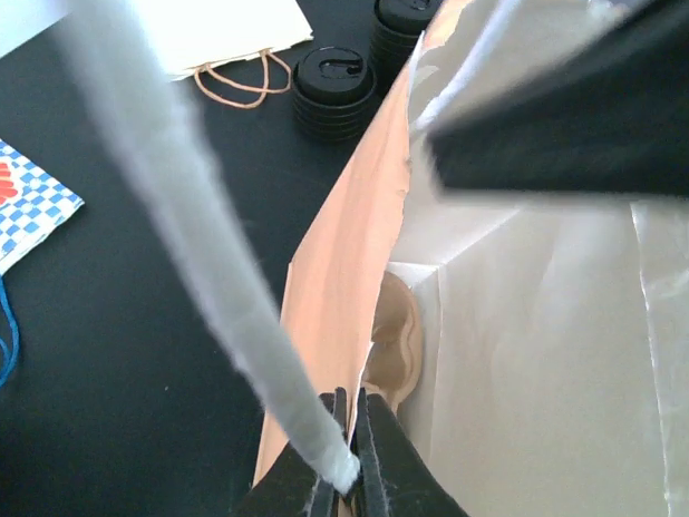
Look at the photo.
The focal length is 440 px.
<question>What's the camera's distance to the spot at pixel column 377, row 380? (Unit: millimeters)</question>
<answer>Roughly 304 millimeters from the viewpoint.</answer>
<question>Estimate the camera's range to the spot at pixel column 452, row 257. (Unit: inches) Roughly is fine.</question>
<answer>11 inches, roughly.</answer>
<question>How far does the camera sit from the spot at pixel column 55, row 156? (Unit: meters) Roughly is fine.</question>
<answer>Maybe 0.47 meters.</answer>
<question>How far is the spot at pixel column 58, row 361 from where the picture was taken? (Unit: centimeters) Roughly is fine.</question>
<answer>Its depth is about 36 centimeters.</answer>
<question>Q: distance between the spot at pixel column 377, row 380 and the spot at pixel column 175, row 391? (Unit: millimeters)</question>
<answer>I'd say 170 millimeters.</answer>
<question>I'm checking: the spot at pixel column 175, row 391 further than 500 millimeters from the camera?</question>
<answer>No.</answer>
